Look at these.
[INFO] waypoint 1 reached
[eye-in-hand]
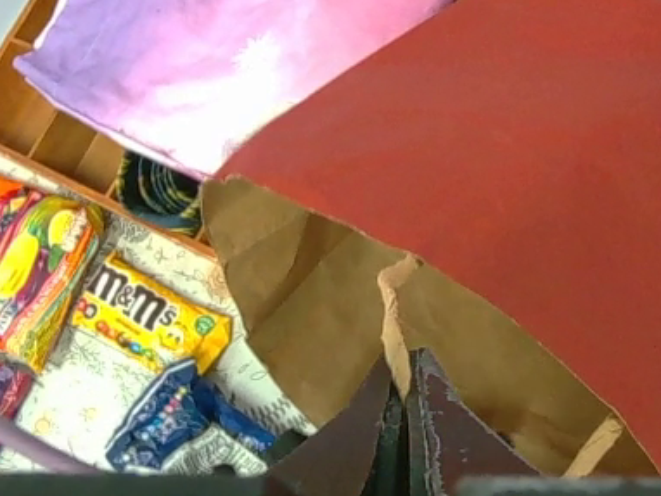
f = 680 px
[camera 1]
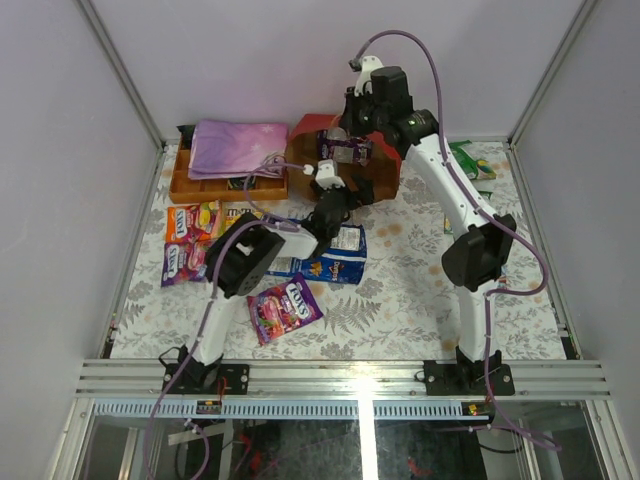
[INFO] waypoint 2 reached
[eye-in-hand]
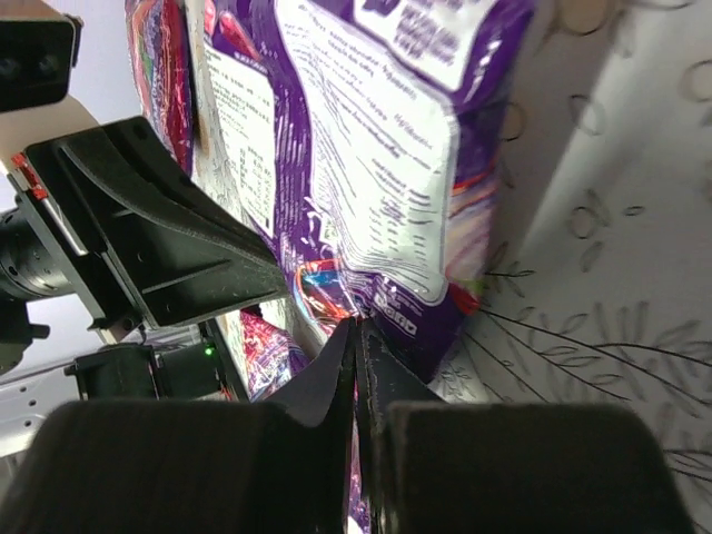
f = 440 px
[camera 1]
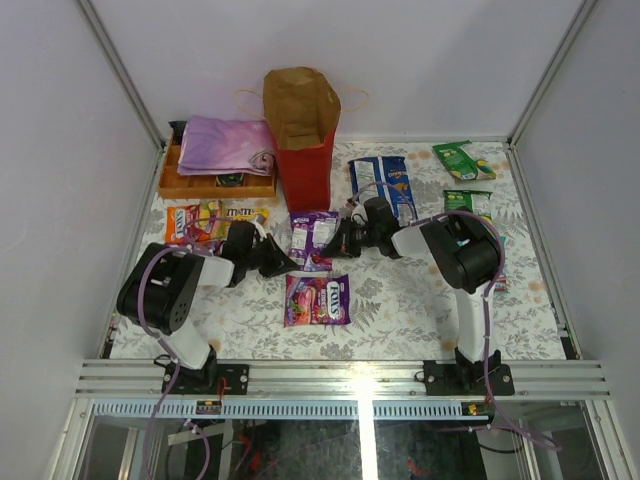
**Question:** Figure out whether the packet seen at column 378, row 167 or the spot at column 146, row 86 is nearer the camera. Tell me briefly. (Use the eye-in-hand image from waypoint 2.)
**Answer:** It looks like the packet seen at column 378, row 167 is nearer.

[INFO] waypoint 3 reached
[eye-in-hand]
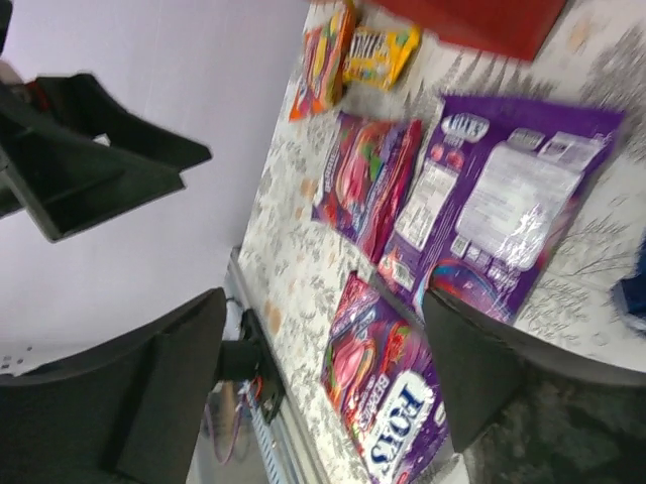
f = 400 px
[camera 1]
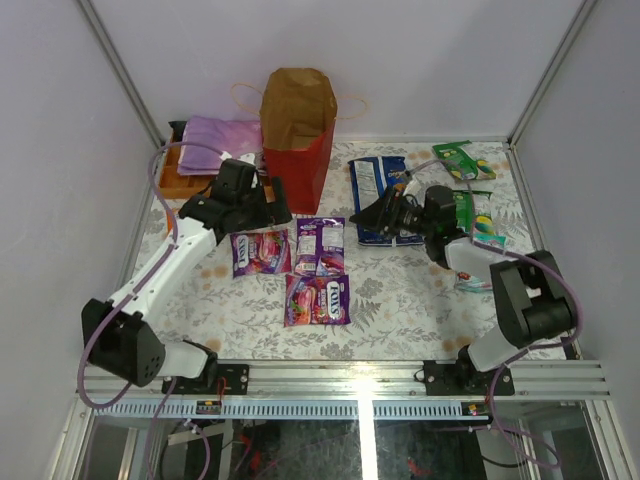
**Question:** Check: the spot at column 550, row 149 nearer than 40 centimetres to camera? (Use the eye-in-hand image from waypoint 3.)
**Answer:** yes

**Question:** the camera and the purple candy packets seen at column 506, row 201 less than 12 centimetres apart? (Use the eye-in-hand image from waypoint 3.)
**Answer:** no

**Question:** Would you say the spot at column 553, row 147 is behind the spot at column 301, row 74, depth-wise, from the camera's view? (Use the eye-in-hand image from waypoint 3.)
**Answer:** no

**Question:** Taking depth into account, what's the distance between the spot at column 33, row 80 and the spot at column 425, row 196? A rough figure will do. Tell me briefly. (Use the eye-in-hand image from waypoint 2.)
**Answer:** 21 centimetres

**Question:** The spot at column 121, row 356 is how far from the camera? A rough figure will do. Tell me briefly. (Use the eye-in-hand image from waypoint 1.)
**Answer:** Estimated at 53 centimetres.

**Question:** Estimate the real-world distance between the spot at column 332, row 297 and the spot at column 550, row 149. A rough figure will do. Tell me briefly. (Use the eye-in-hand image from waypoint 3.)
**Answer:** Somewhere around 28 centimetres.

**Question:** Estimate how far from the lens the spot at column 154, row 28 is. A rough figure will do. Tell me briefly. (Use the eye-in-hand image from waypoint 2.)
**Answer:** Its depth is about 31 centimetres.

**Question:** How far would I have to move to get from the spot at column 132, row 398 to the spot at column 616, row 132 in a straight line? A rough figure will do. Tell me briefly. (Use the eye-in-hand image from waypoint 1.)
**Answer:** That's roughly 39 centimetres.

